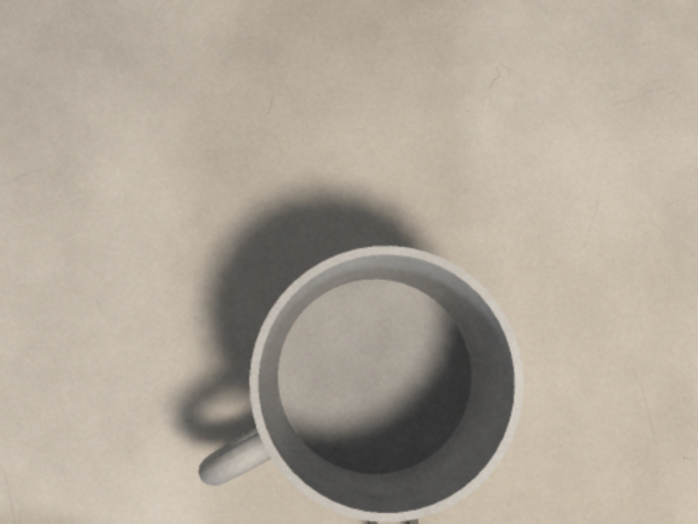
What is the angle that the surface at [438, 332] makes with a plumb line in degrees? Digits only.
90
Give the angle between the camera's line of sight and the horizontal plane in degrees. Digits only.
85
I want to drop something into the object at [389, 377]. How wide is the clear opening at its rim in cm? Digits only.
8.2
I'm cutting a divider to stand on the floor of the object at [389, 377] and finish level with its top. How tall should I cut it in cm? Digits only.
9.0
